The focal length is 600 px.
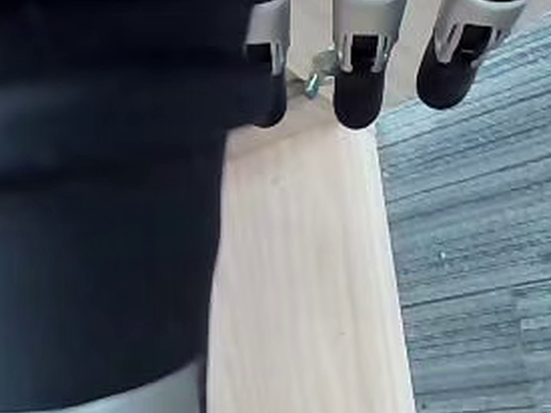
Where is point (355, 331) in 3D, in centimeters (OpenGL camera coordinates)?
(7.3, -11.5, -55.0)

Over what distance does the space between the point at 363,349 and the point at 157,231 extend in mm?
526

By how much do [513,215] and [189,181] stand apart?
2.004ft

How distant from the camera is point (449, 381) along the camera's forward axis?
0.613m

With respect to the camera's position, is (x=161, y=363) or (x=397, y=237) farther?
(x=397, y=237)

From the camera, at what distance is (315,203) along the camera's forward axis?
0.574 m

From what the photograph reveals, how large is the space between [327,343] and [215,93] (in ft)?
1.624

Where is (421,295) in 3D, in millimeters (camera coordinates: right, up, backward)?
(156, -96, -646)

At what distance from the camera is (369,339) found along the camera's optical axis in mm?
566

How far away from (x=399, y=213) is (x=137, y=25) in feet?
2.116

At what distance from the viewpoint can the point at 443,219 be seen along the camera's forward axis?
2.137 ft

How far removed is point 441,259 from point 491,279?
55mm

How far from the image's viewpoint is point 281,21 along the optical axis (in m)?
0.148

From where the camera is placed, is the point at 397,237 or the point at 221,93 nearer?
the point at 221,93

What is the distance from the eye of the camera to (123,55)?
4.9 centimetres

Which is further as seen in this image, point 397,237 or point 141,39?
point 397,237

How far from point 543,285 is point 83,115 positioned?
2.006ft

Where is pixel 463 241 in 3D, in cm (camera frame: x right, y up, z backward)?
(19.5, -3.7, -63.6)

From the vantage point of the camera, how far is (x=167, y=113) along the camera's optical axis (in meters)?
0.052

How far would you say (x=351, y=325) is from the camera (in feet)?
1.802

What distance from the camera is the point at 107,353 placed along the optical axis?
52mm
